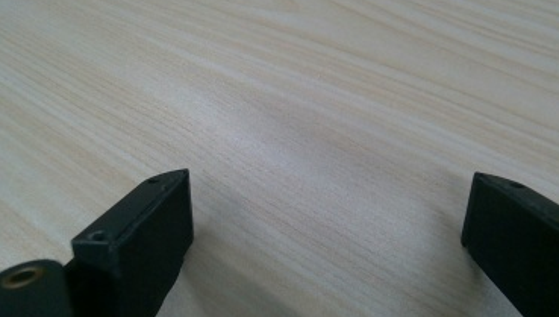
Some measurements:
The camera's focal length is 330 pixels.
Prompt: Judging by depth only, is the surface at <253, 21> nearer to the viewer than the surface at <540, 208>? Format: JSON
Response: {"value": false}

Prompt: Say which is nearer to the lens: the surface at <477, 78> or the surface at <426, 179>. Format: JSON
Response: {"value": "surface at <426, 179>"}

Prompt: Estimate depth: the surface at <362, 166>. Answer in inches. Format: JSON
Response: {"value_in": 4.4}

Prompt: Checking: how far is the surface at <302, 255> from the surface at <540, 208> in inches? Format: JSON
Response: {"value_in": 2.4}

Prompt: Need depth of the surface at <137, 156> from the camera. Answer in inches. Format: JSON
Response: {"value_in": 4.7}

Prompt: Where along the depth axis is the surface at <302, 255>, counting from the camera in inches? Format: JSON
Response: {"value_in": 3.9}

